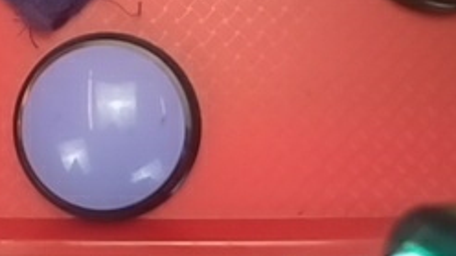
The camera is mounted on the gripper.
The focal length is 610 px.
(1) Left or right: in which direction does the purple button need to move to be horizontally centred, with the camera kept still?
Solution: Right.
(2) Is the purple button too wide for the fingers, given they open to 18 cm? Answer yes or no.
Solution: No.
